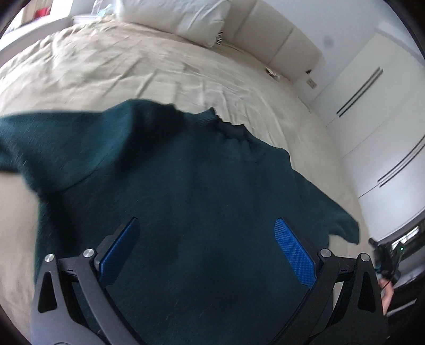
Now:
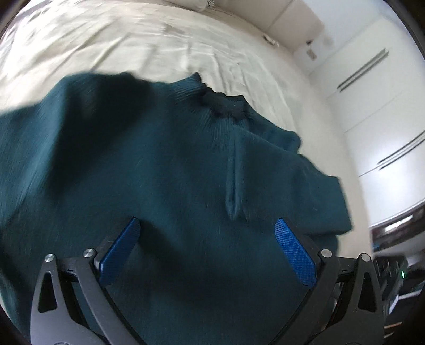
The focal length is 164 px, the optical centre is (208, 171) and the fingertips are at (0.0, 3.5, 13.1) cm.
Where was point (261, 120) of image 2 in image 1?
[258, 141]
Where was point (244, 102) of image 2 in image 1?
[245, 130]
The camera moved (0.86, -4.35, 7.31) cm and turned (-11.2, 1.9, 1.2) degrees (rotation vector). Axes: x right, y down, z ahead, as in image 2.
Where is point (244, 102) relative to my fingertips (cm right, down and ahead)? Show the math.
In image 1: (245, 130)
Lens distortion: too large to triangulate
Depth ~ 20.9 cm
Right of the camera ~ 4.9 cm
Down from the camera ~ -9.5 cm
From the fingertips = (right, down, depth) - fingertips = (4.9, -9.5, 20.9) - (0.0, 3.5, 13.1) = (4.9, -13.0, 7.8) cm
Between the fingers? no
